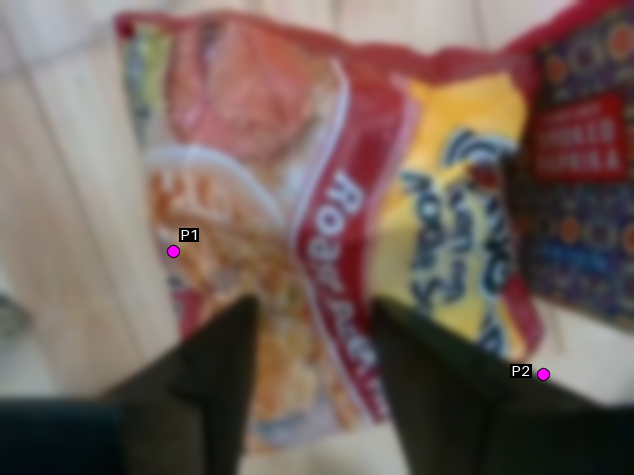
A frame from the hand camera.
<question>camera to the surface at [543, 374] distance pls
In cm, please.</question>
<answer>Approximately 17.2 cm</answer>
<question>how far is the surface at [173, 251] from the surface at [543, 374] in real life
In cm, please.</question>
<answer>Approximately 14.8 cm</answer>
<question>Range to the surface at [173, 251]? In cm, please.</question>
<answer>Approximately 10.6 cm</answer>
